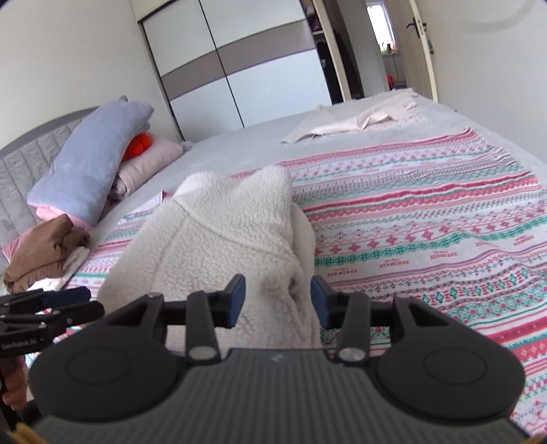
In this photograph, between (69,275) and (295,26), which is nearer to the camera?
(69,275)

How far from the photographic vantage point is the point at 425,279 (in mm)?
256

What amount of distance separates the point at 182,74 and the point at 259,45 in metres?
0.85

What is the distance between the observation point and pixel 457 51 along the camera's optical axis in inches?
42.36

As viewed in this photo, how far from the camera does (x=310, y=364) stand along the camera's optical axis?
0.177ft

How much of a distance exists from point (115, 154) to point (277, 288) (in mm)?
1218

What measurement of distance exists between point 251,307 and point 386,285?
17.6cm

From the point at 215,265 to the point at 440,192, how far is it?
39.0cm

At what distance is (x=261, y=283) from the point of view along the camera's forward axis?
0.618 ft

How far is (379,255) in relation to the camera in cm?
31.6

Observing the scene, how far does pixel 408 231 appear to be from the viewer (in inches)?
13.13

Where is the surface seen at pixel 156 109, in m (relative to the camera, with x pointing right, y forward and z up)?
(-1.218, 2.207, 1.147)

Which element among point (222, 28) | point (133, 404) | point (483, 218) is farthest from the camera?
point (222, 28)

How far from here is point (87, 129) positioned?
1037 mm

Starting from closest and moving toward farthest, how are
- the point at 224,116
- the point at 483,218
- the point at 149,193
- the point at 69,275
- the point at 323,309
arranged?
the point at 323,309
the point at 483,218
the point at 69,275
the point at 149,193
the point at 224,116

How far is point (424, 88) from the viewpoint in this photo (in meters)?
1.73

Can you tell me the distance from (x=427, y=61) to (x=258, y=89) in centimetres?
149.7

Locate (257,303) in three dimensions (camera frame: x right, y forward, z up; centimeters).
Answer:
(-1.4, 17.8, -5.8)

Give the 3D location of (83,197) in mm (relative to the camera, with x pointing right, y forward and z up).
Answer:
(-848, 881, 109)

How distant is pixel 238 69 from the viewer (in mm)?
2017

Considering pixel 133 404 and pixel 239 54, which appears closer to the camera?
pixel 133 404

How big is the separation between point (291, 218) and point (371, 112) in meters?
0.78

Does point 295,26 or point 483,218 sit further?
point 295,26
